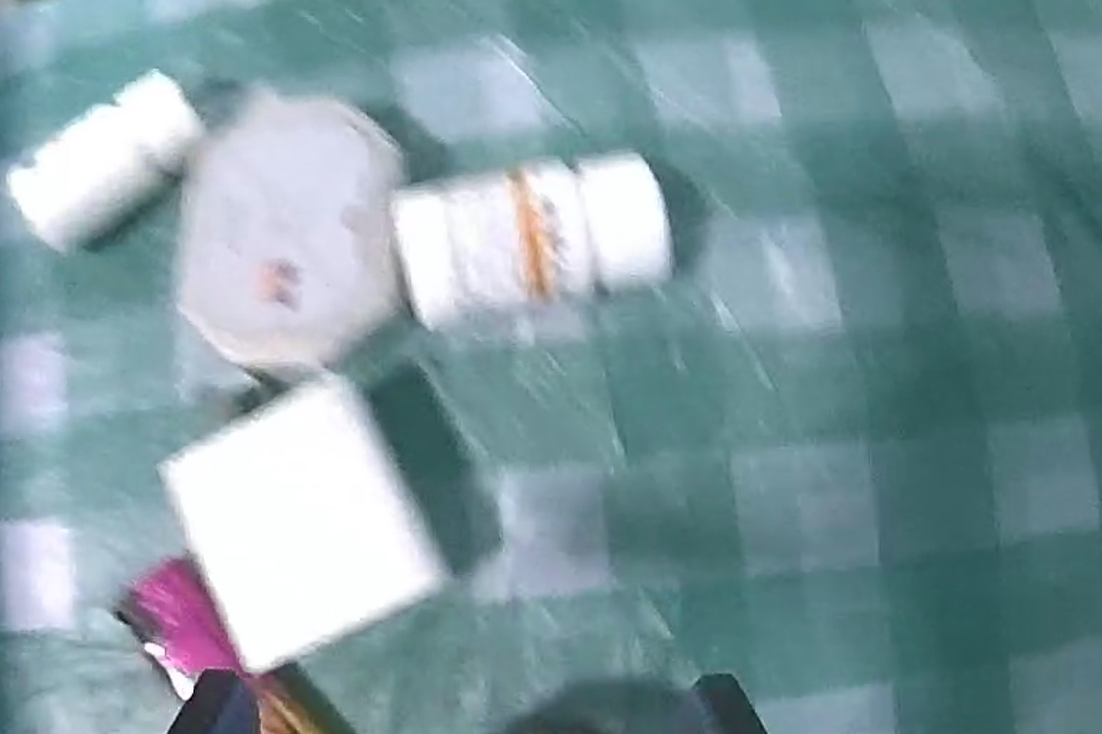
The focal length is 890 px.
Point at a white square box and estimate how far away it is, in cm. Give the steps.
Location: (311, 526)
Opposite edges: (250, 414), (356, 632)
Apparent span = sqrt((356 - 250)**2 + (632 - 414)**2) = 242 px
Real span ~ 5.2 cm
Depth = focal length * real span / apparent span = 890 * 5.2 / 242 = 19.1 cm
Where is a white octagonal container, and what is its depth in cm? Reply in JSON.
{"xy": [290, 232], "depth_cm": 19.6}
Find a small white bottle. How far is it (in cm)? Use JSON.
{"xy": [103, 161], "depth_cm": 19.8}
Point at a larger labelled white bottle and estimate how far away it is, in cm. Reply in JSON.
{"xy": [533, 240], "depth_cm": 18.1}
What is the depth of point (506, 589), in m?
0.205
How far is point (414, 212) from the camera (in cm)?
18.4
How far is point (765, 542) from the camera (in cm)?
20.0
